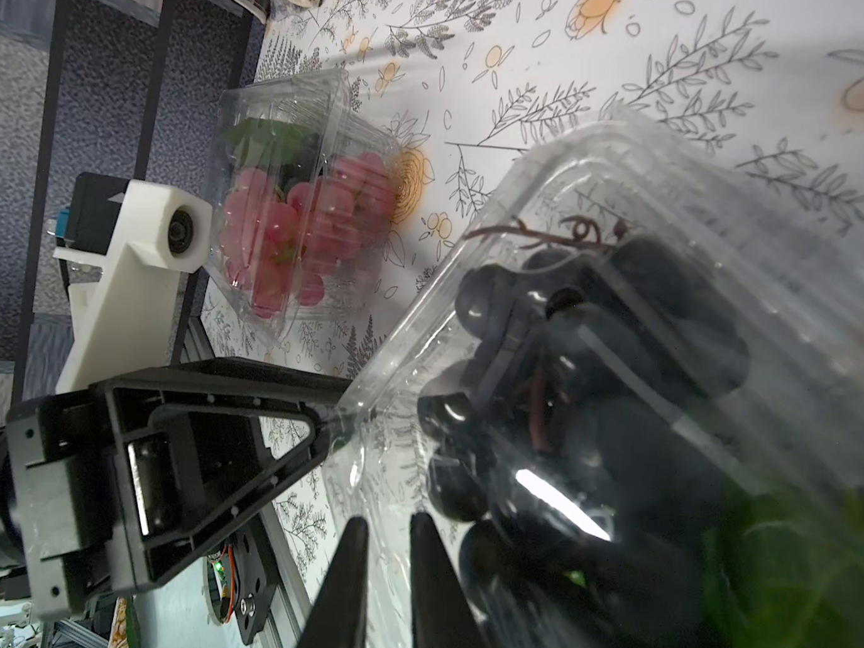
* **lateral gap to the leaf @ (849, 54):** right by 0.11 m
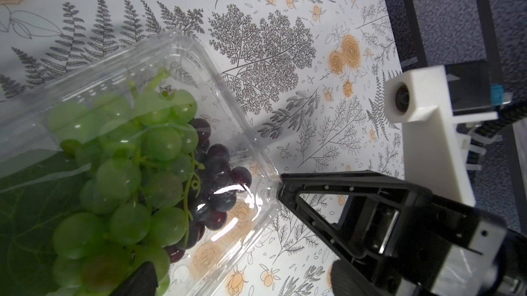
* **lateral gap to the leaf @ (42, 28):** left by 0.13 m
